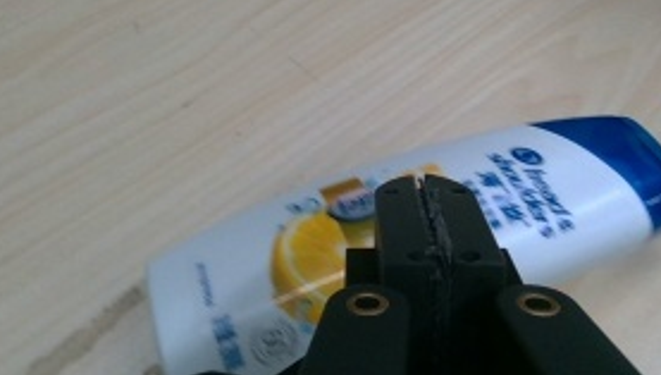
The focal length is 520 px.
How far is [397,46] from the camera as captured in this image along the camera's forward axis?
23.1 centimetres

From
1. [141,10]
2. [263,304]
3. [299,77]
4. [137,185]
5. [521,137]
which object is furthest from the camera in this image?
[141,10]

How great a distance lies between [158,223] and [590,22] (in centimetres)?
21.2

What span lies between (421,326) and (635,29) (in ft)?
0.745

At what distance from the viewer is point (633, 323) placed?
0.168 m

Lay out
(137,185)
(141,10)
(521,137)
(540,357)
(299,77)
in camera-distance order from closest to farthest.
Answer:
(540,357) → (521,137) → (137,185) → (299,77) → (141,10)

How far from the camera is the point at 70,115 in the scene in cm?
21.6

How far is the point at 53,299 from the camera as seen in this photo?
179mm

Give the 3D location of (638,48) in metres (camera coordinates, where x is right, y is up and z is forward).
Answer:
(0.143, 0.065, 0.228)

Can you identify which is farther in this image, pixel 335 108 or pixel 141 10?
pixel 141 10

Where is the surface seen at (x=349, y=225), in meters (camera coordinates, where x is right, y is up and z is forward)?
(0.006, -0.011, 0.150)

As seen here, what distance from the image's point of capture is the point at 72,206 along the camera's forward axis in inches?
7.69

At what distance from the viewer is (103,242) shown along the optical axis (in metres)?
0.188

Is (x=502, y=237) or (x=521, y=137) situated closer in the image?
(x=502, y=237)

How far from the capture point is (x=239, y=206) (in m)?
0.193

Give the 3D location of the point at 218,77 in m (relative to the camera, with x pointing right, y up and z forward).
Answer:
(-0.047, 0.047, 0.224)

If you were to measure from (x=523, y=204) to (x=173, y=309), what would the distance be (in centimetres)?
10.3

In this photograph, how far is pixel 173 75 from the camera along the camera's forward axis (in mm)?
225

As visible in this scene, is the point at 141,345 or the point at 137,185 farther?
the point at 137,185

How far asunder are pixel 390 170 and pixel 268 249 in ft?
0.152

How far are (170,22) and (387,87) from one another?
104 mm

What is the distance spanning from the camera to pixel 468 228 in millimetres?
85

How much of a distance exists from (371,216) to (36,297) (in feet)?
0.379
